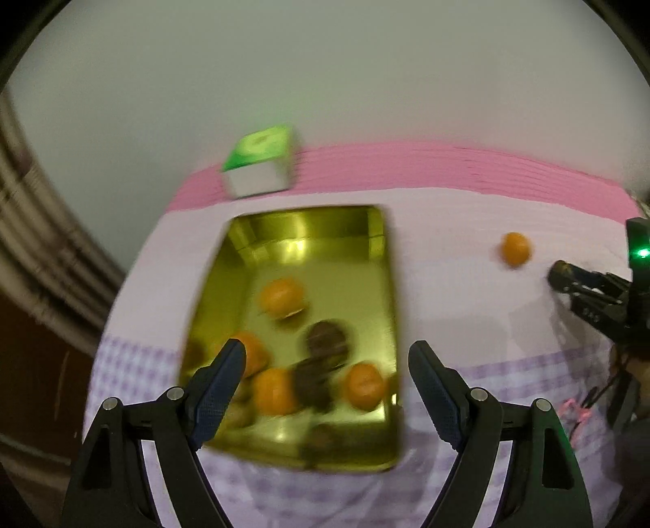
How far is pixel [290, 415] from me, looking through this camera (centimeters)?
Answer:
18.1 cm
Between pixel [308, 252] and pixel [265, 429], how far is it (centimeters)?
Answer:
18.8 cm
Please tell me the depth of pixel [308, 252] as seen from the camera. I need it in centimeters.
Answer:
27.7 cm
